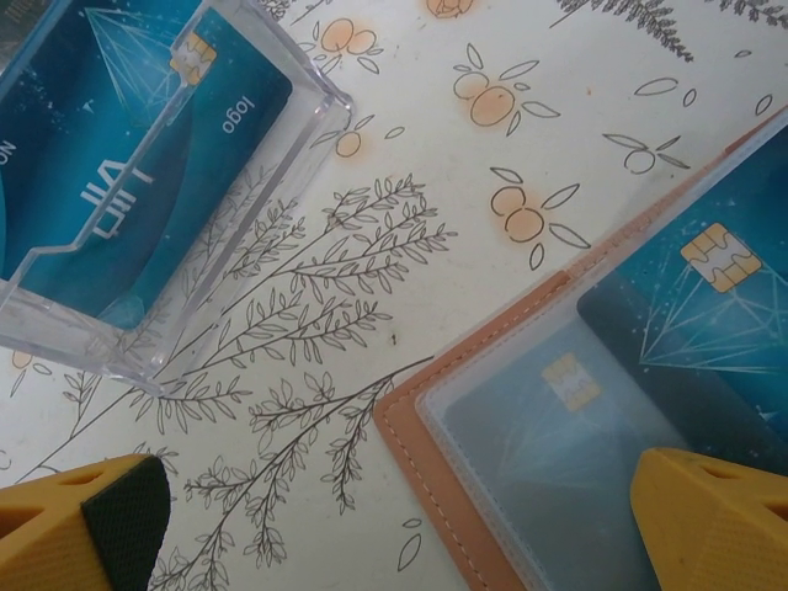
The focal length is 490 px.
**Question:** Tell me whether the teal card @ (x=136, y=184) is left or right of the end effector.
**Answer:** left

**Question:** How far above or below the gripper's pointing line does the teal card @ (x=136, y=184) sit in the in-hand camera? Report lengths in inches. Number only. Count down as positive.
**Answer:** -1.7

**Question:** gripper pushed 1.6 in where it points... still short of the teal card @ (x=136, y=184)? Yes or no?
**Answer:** Yes

